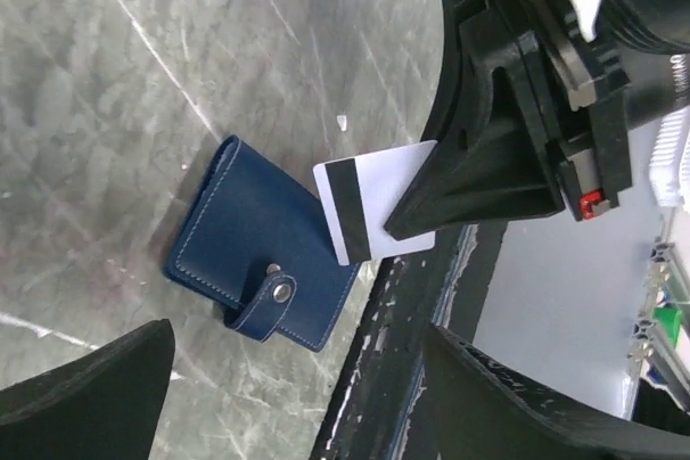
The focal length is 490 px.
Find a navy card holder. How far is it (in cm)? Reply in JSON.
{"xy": [252, 259], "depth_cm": 24.4}
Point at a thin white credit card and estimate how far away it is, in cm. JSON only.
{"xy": [362, 181], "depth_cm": 22.0}
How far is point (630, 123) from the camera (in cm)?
16.9
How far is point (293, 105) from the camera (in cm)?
27.3
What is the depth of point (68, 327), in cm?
20.6
